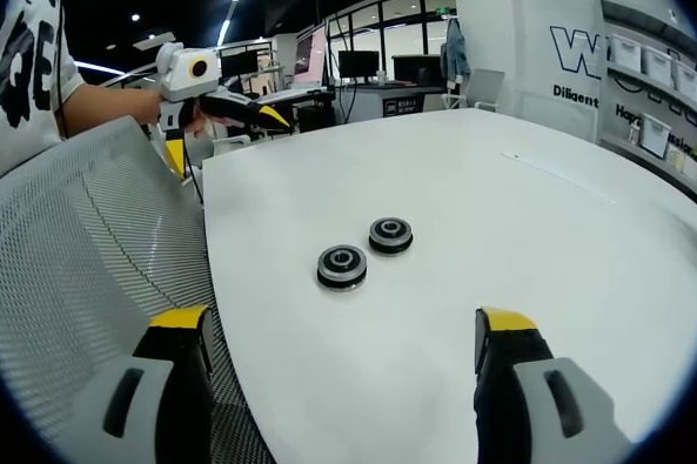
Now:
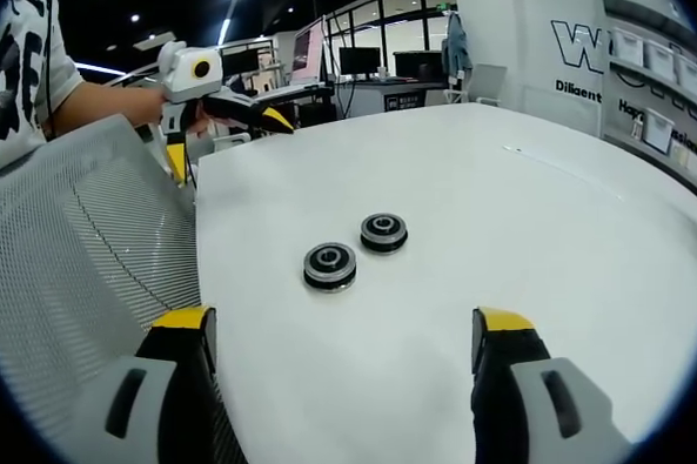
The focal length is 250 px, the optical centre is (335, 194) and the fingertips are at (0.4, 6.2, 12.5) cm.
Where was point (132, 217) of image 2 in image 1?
[141, 216]
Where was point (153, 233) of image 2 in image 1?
[162, 232]
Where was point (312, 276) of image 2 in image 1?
[325, 276]
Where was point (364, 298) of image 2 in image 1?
[372, 300]
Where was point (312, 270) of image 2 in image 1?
[325, 270]
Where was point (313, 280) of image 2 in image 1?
[326, 279]
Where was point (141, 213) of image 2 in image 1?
[150, 212]
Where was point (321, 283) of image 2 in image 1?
[334, 283]
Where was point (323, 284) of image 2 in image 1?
[336, 283]
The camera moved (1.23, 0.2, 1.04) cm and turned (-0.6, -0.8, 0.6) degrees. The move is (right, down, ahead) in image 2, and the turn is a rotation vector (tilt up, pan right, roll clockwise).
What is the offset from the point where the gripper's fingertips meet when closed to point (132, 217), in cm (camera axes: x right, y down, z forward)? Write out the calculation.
In image 1: (141, 216)
Lens distortion: too large to triangulate
Estimated depth ≈ 18.5 cm
Right of the camera ≈ -20.1 cm
Down from the camera ≈ 2.3 cm
Offset = (right, down, depth) - fingertips = (-20.1, 2.3, 18.5) - (0.4, 6.2, 12.5) = (-20.5, -3.9, 6.0) cm
Between the fingers? no
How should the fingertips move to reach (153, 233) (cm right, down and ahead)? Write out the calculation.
In image 1: (162, 232)
Lens distortion: too large to triangulate
Estimated depth ≈ 20.7 cm
Right of the camera ≈ -18.9 cm
Down from the camera ≈ 4.0 cm
Offset = (right, down, depth) - fingertips = (-18.9, 4.0, 20.7) - (0.4, 6.2, 12.5) = (-19.3, -2.2, 8.2) cm
Between the fingers? no
